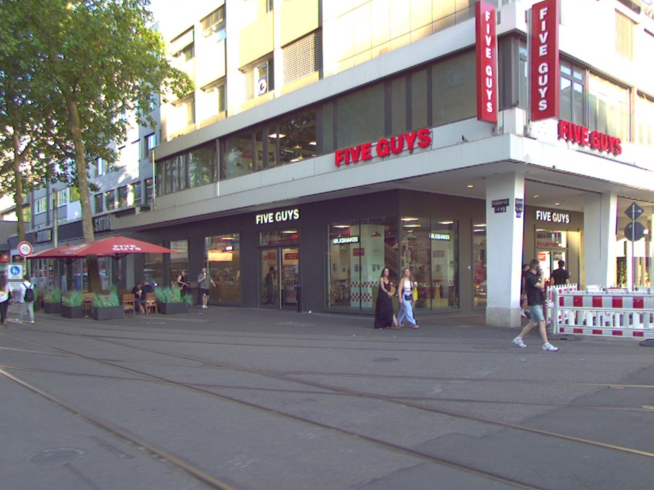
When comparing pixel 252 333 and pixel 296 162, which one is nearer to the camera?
pixel 252 333

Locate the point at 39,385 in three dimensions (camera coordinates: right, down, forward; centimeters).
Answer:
(-414, 194, 809)

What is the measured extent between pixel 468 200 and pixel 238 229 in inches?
385

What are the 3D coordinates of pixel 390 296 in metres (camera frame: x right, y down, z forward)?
(1.70, 1.35, 16.09)

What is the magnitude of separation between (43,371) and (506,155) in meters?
11.0

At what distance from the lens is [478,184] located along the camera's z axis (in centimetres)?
1916

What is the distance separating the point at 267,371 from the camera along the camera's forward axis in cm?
913

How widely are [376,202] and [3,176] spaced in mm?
30042

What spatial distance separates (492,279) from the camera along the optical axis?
54.6 ft

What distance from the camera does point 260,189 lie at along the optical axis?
71.5 feet

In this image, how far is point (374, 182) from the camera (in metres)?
18.1

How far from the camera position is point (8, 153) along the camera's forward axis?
38.5m

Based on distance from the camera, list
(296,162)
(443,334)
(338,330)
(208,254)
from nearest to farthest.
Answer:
1. (443,334)
2. (338,330)
3. (296,162)
4. (208,254)

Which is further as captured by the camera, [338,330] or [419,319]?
[419,319]

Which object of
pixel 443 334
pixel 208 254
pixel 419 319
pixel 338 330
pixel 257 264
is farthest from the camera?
pixel 208 254

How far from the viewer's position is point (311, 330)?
15.4m

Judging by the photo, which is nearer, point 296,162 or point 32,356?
point 32,356

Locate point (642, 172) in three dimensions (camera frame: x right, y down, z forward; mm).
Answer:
(9890, -2155, 19392)

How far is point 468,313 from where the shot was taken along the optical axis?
66.3 ft

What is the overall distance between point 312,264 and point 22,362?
40.9ft

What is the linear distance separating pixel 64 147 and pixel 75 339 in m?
15.3

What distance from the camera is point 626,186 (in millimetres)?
20633

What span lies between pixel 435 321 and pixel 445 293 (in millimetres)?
8337
